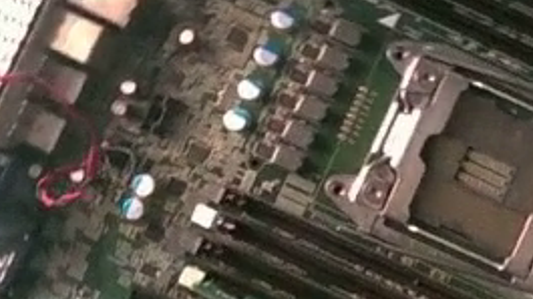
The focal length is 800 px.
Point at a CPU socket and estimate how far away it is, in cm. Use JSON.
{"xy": [485, 173], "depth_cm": 30.0}
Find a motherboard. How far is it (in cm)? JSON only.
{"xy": [431, 165], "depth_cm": 29.8}
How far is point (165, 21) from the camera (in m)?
0.304
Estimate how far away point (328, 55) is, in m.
0.297
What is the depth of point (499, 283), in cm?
29.6
